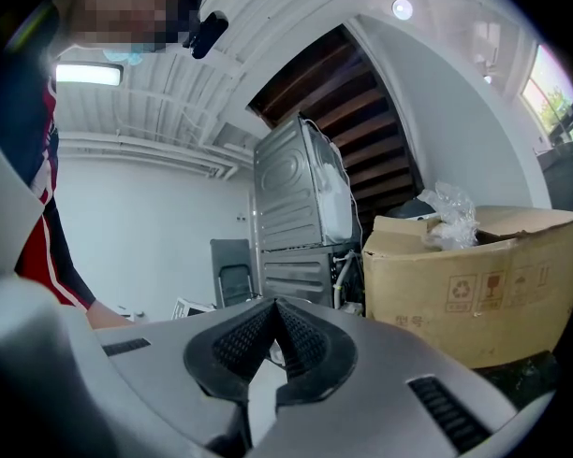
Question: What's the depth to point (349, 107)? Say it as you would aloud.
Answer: One hundred nine centimetres

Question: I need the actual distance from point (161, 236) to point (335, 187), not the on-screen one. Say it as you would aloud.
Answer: Two hundred sixteen centimetres

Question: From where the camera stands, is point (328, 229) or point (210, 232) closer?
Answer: Point (328, 229)

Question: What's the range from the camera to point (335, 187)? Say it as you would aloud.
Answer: Seventy-six centimetres

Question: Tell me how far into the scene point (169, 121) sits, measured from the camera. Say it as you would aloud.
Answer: One hundred twenty-four centimetres

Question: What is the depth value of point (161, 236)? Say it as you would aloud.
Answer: One hundred fifty-five centimetres

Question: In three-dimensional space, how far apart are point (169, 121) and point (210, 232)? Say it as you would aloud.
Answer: One hundred seventy centimetres

